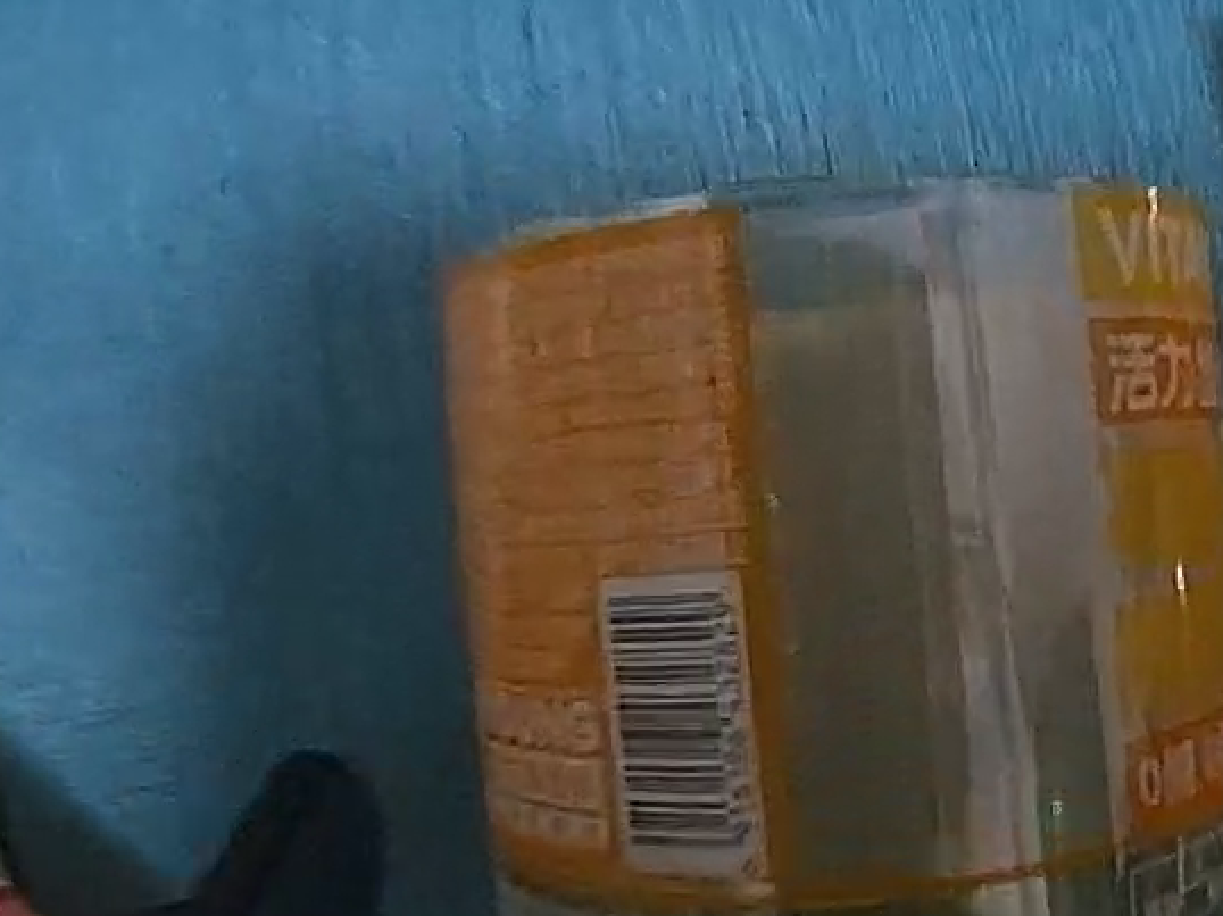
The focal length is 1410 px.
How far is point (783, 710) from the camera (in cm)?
7.9
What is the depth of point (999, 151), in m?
0.14
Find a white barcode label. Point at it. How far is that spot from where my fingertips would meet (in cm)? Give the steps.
Where the fingertips would meet: at (798, 787), depth ≈ 13.1 cm
White barcode label: at (667, 628), depth ≈ 8.1 cm
Forward = object depth - fingertip depth = 8.1 - 13.1 = -5.0 cm
Right of the fingertips ≈ -0.8 cm
Down from the fingertips ≈ -2.3 cm
Straight-line distance = sqrt(forward^2 + right^2 + down^2) = sqrt((-5.0)^2 + (-0.8)^2 + (-2.3)^2) = 5.6 cm
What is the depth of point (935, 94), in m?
0.14
